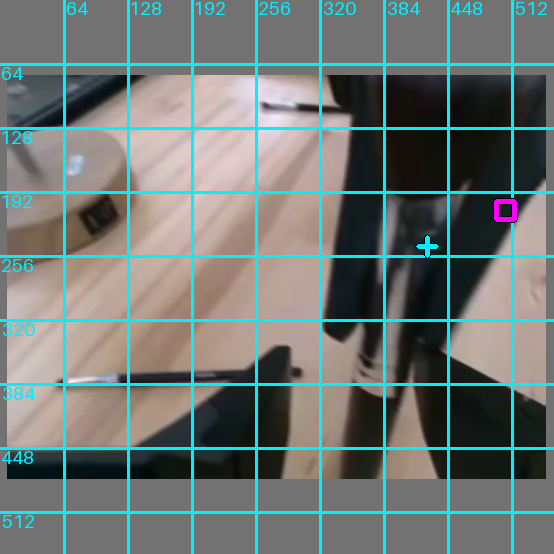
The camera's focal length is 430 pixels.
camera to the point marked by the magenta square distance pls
About 3.0 inches
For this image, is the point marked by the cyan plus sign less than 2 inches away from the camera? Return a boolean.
False
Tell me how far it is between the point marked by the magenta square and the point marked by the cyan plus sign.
About 0.7 inches
